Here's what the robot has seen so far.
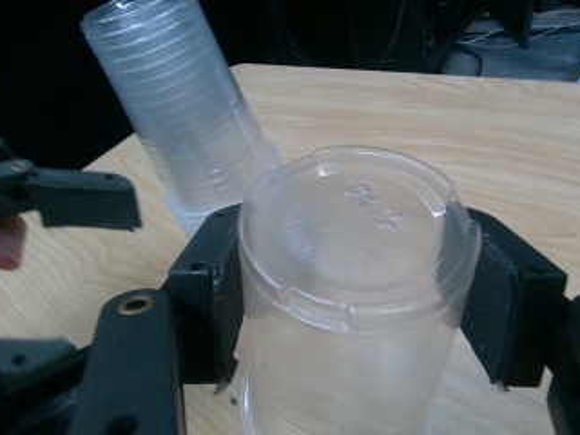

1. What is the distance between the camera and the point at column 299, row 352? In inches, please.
3.3
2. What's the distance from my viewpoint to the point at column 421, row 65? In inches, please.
59.3
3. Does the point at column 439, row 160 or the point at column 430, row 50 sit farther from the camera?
point at column 430, row 50
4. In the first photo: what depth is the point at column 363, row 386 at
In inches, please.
3.4
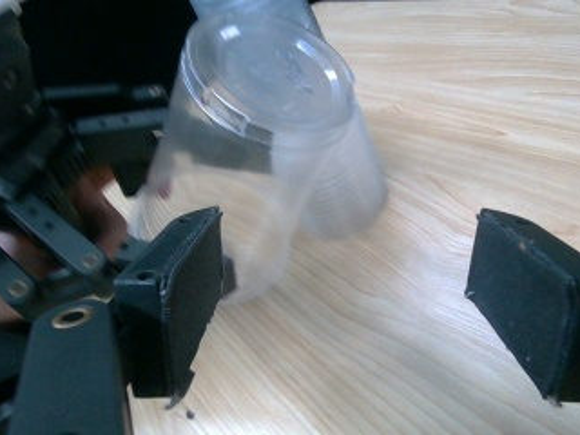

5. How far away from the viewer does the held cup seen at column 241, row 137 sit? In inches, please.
4.8
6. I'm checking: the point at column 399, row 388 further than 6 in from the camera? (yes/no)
Yes
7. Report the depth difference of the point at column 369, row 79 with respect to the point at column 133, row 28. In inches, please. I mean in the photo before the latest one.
11.9
